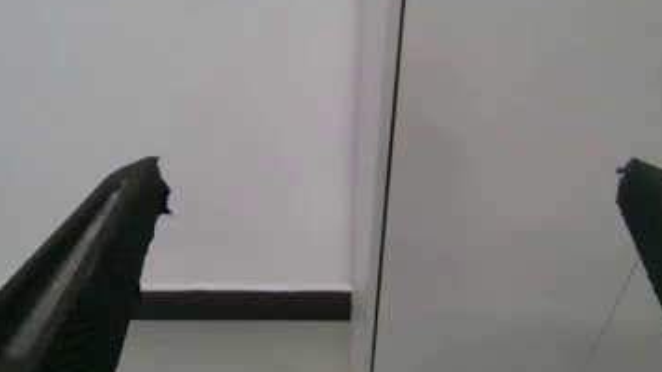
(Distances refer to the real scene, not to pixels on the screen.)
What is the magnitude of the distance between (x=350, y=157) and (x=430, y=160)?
0.326 metres

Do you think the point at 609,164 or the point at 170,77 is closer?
the point at 609,164

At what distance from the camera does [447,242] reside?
51.1 cm

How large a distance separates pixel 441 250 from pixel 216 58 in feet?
1.121

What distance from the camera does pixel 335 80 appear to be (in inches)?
27.68

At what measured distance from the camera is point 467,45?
39.2 centimetres

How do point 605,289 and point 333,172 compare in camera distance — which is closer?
point 605,289

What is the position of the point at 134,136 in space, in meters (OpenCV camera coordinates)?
(-0.241, -0.060, 0.747)

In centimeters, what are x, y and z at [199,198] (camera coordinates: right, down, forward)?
(-17.6, 1.6, 81.1)

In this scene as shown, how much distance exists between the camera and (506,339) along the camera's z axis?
60.7 cm

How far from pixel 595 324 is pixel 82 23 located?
618mm

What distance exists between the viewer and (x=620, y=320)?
0.593 metres

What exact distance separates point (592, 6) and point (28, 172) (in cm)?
68.6

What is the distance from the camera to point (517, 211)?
49.0cm

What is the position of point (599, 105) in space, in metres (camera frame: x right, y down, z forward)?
(0.190, -0.057, 0.427)

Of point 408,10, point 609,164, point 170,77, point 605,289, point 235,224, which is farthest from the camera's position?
point 235,224

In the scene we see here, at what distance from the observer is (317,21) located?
0.660m

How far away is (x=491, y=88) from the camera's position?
414 mm

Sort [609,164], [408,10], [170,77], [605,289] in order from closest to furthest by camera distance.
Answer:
[408,10]
[609,164]
[605,289]
[170,77]

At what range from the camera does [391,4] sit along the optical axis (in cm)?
37.0

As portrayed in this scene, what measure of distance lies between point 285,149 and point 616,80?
434 mm

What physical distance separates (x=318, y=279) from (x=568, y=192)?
0.506m

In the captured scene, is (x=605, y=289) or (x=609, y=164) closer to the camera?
(x=609, y=164)
